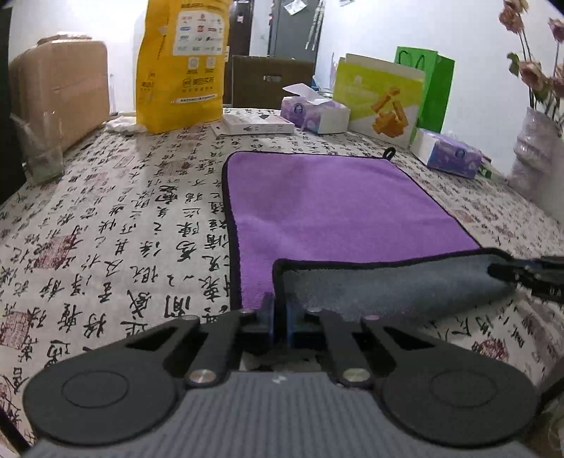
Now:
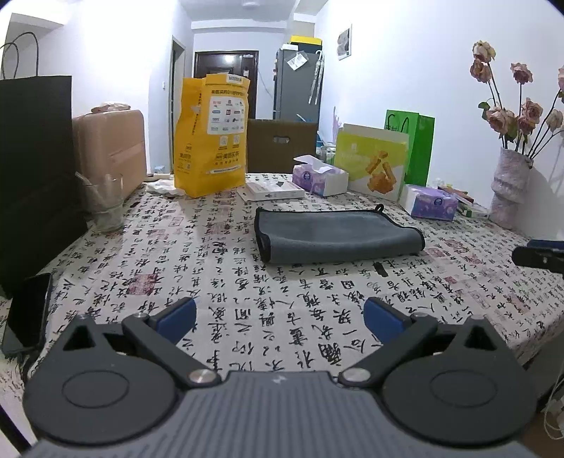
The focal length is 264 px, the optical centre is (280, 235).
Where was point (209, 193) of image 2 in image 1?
[175, 128]
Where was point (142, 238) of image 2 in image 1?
[77, 186]
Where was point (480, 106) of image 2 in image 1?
[509, 56]
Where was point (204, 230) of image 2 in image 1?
[154, 171]
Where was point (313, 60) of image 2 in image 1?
[312, 6]
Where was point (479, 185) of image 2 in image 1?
[497, 146]
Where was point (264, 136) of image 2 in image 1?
[252, 73]
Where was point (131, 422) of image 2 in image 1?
on the gripper
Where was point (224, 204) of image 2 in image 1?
[189, 140]
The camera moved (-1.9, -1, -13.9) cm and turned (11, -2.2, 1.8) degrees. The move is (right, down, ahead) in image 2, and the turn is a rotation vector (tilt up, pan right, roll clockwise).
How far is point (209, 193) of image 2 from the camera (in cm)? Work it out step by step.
Same point in image 1: (175, 128)
Lens distortion: too large to triangulate
Depth ≈ 66.8 cm
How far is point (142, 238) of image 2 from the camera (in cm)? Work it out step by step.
Same point in image 1: (77, 186)
Lens distortion: too large to triangulate
Depth ≈ 43.9 cm
